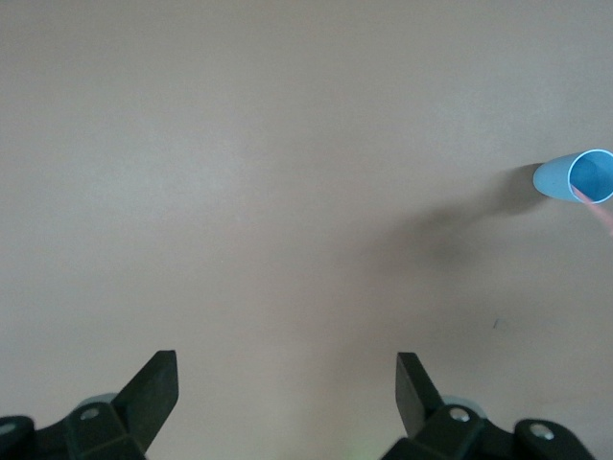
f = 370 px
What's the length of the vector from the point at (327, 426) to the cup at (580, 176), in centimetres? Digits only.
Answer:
61.4
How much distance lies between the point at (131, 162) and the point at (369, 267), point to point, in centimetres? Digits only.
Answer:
44.2
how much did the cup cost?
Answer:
The photo doesn't show a price, so I can't tell what the cup cost.
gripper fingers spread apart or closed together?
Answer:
Spread apart
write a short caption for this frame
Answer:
A gripper's two black fingers over a plain pale surface, with a light blue cup near the right edge.
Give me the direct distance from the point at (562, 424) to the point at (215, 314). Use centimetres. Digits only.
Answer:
67.7
